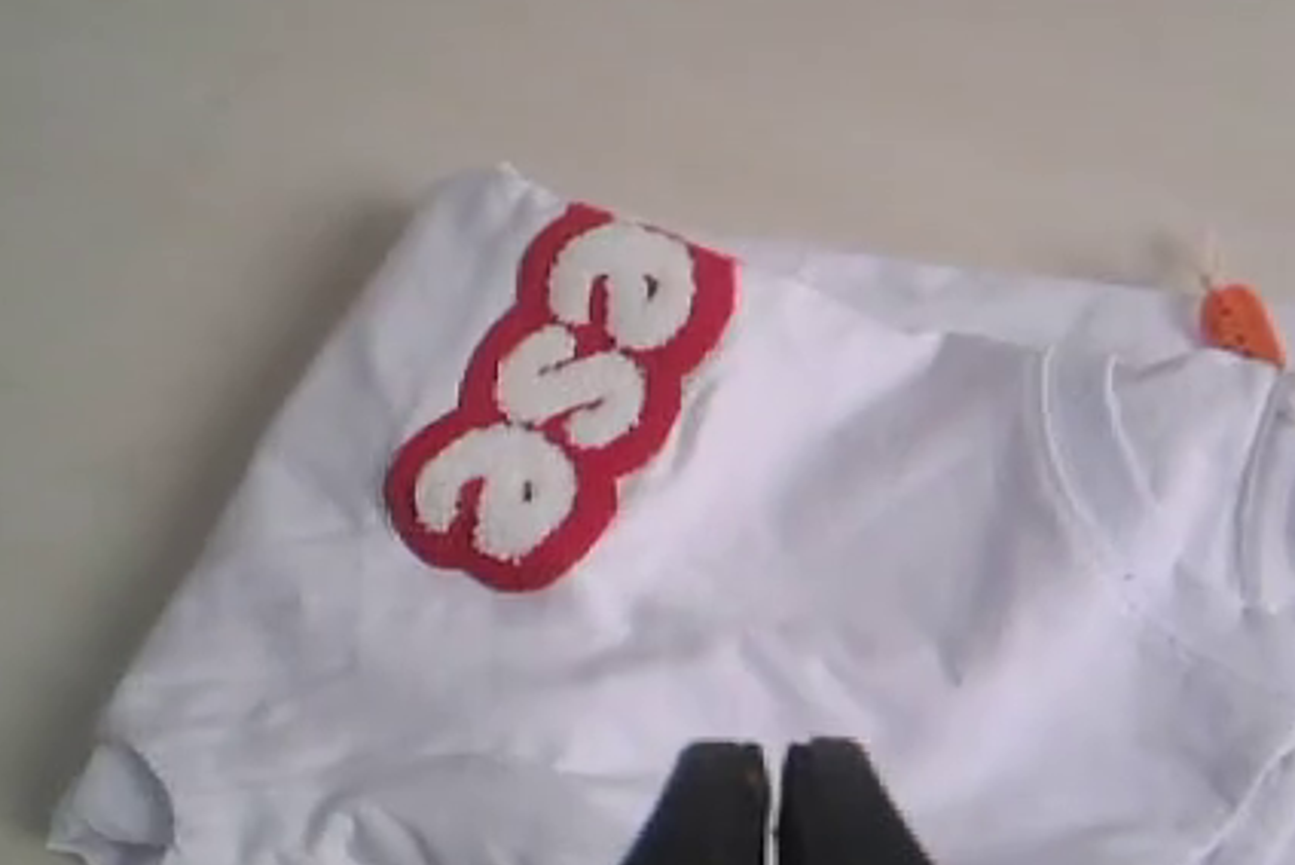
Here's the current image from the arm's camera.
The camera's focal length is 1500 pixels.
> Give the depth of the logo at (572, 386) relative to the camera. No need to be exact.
approximately 42 centimeters
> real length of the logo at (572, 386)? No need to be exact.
approximately 11 centimeters
